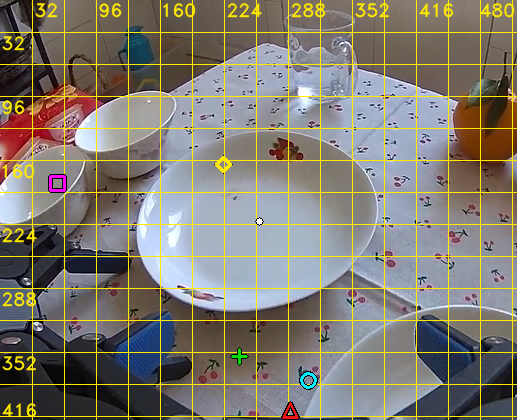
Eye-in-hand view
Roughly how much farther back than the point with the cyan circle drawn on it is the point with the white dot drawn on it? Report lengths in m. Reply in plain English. Relative to the camera, the point with the white dot drawn on it is deeper than the point with the cyan circle drawn on it by 0.097 m.
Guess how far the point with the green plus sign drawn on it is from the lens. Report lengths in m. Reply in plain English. The z-distance from the camera to the point with the green plus sign drawn on it is 0.230 m.
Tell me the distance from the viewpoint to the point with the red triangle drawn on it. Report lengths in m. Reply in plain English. The distance between the camera and the point with the red triangle drawn on it comes out to 0.201 m.
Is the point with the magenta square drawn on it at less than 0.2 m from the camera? No
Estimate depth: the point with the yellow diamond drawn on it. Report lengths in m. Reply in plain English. In camera coordinates, the point with the yellow diamond drawn on it has a depth of 0.340 m.
